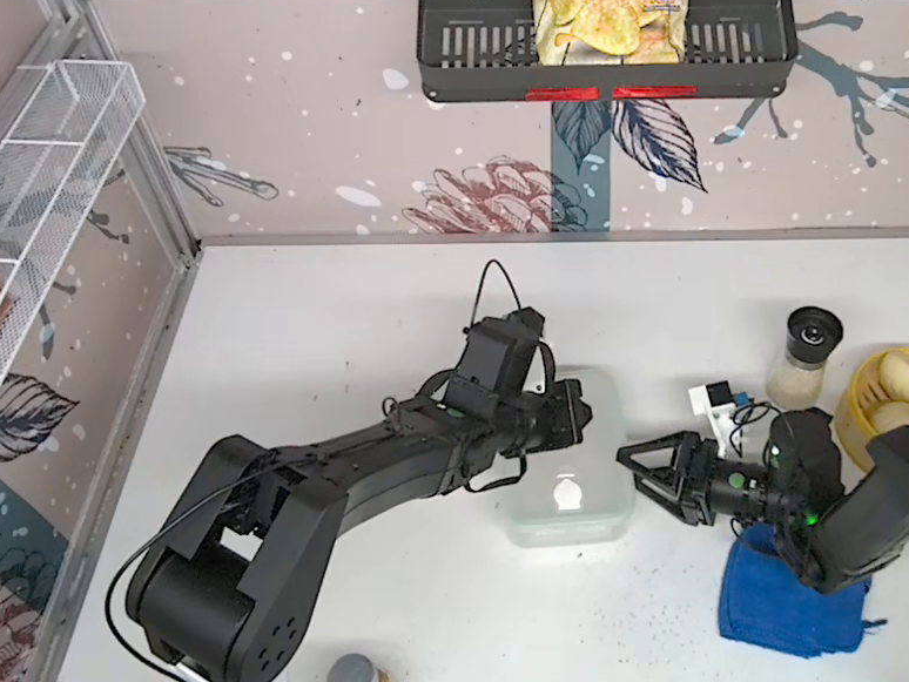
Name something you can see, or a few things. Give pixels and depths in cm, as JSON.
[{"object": "salt grinder black top", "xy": [814, 333], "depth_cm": 97.7}, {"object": "small jar silver lid", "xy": [354, 681], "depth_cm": 74.0}]
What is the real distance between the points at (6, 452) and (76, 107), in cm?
38.0
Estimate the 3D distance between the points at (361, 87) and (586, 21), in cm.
35.7
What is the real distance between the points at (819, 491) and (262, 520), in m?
0.509
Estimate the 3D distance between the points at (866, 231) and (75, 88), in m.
1.058
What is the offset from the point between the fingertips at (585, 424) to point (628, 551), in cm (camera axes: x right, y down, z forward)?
4.7, 13.6, -1.6
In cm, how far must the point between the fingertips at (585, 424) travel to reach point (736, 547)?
20.8
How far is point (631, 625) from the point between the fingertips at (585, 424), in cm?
21.4
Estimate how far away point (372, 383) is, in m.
1.074
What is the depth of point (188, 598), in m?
0.494
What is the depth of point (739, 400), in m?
0.929
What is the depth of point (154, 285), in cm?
122.2
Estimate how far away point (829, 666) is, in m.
0.850
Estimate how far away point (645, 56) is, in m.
0.886
